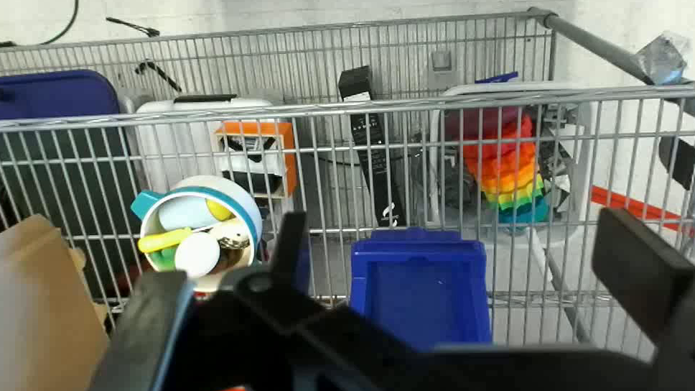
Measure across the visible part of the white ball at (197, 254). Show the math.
True size ≈ 4.2 cm
Edge pixels: (183, 240), (211, 269)
Size in pixels = √((211 - 183)² + (269 - 240)²) = 40 px
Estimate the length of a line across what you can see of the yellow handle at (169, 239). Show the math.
True size ≈ 5.5 cm
Edge pixels: (138, 246), (190, 235)
Size in pixels = √((190 - 138)² + (246 - 235)²) = 53 px
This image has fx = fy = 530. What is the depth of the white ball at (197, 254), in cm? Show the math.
Depth = focal length · true size / size in pixels = 530 · 4.2 / 40 = 55.6 cm
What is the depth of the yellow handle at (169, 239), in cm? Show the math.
Depth = focal length · true size / size in pixels = 530 · 5.5 / 53 = 55.0 cm
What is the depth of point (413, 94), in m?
1.207
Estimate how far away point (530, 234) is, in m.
0.992
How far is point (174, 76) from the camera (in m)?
1.294
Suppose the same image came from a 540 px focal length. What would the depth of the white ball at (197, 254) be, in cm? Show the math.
Depth = focal length · true size / size in pixels = 540 · 4.2 / 40 = 56.7 cm
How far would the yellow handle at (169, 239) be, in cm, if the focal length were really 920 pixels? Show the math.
Depth = focal length · true size / size in pixels = 920 · 5.5 / 53 = 95.5 cm
